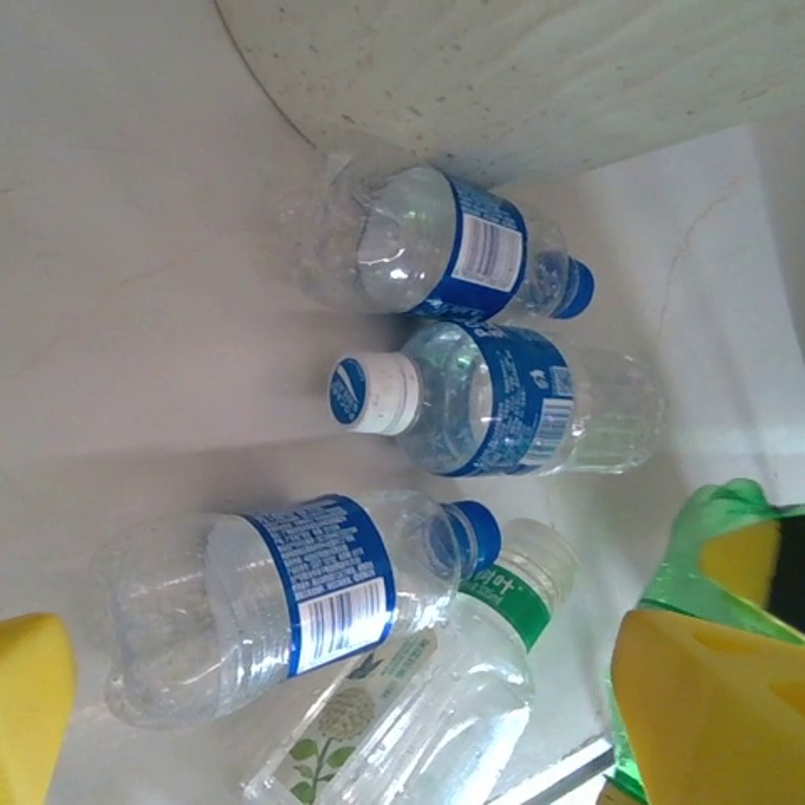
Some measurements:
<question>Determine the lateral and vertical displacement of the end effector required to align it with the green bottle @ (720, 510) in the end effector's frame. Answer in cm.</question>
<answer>It's 16.7 cm right and 9.5 cm down.</answer>
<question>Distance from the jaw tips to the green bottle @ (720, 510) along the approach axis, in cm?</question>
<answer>Looks like 16.9 cm.</answer>
